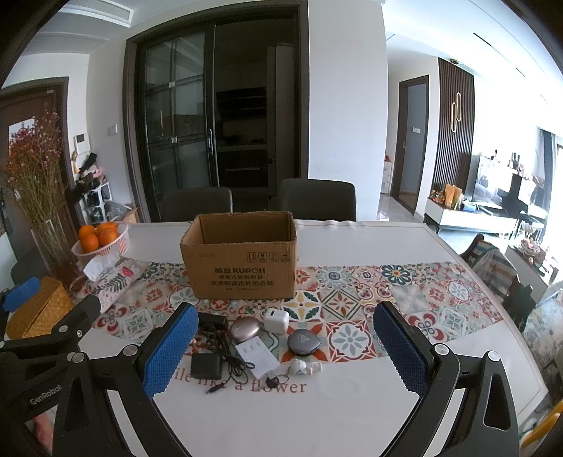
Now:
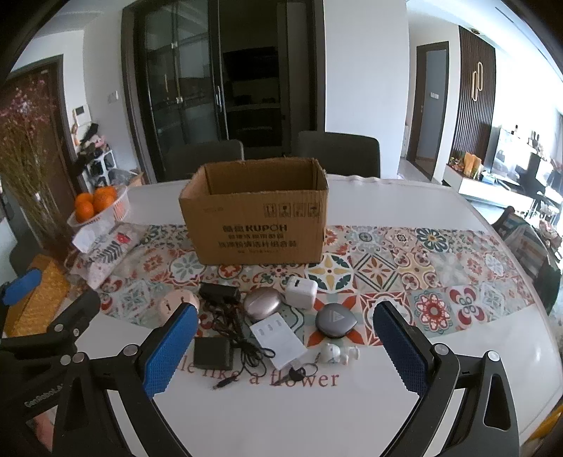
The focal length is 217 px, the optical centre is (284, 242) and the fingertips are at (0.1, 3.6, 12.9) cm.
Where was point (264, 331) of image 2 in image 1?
[246, 350]
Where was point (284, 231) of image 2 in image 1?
[263, 273]
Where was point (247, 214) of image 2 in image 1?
[233, 259]
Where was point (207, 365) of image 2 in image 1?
[201, 374]
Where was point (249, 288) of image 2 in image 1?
[235, 317]
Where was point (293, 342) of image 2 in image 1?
[269, 358]
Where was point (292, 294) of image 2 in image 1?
[269, 322]
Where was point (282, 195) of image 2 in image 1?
[260, 245]
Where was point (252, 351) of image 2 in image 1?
[237, 363]
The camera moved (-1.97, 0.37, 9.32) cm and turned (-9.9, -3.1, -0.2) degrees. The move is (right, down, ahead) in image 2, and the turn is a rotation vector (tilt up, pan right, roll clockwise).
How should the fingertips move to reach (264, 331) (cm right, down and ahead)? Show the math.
Same point in image 1: (246, 350)
Lens distortion: too large to triangulate
Depth by eye ≈ 28.1 cm
Right of the camera ≈ -2.8 cm
Down from the camera ≈ 12.3 cm
Offset = (right, down, depth) - fingertips = (-2.8, 12.3, 28.1) - (0.1, 3.6, 12.9) = (-2.9, 8.7, 15.2) cm
Would closing now pinch that exact spot? no
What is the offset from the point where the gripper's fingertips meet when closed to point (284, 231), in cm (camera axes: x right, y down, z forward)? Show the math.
Same point in image 1: (263, 273)
Lens distortion: small
With the camera's turn undone = (263, 273) rotated by (9.9, 3.1, 0.2) degrees = (275, 235)
Parallax in x = 275 - 284 = -9 px, too small to triangulate
Depth by eye ≈ 34.3 cm
Right of the camera = (x - centre x) · depth / focal length = (284 - 284) · 34.3 / 217 = 0.0 cm
Down from the camera = (y - centre y) · depth / focal length = (231 - 242) · 34.3 / 217 = -1.7 cm
Offset = (right, down, depth) - fingertips = (0.0, -1.7, 34.3) - (0.1, 3.6, 12.9) = (-0.1, -5.3, 21.4) cm
Would closing now pinch that exact spot? no
